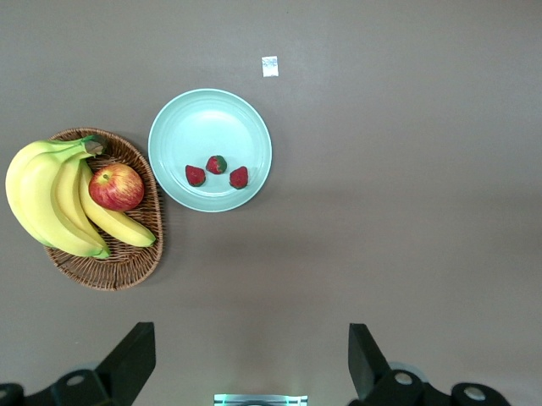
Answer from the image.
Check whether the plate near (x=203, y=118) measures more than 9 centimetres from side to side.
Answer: Yes.
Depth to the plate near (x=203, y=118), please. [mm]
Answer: About 533 millimetres.
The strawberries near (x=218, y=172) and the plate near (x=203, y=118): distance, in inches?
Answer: Estimated: 3.6 inches.
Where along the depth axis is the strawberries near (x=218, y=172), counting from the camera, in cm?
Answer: 53.2 centimetres from the camera.
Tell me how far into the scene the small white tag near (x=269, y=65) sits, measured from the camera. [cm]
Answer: Depth: 51.9 centimetres.
